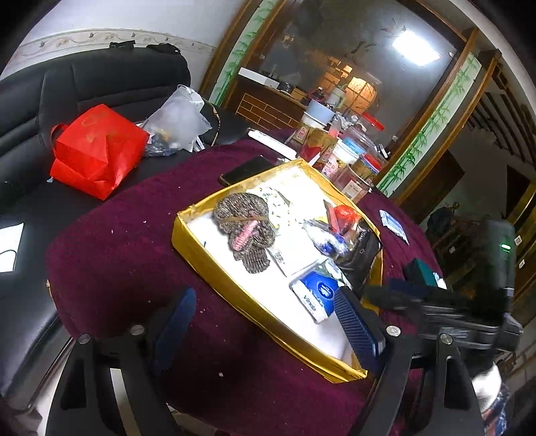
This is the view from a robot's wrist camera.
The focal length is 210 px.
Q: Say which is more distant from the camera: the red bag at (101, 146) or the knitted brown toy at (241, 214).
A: red bag
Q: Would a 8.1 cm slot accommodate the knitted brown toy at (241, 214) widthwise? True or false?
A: true
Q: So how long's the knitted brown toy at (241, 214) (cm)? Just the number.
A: 8.4
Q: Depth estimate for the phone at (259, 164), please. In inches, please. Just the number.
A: 15.2
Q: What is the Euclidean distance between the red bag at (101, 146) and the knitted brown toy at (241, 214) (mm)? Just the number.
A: 563
